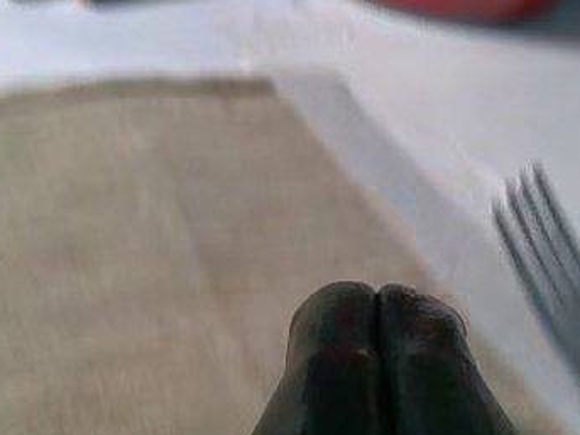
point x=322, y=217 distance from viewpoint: 15.9 cm
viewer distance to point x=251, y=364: 12.2 cm
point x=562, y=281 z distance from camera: 14.7 cm
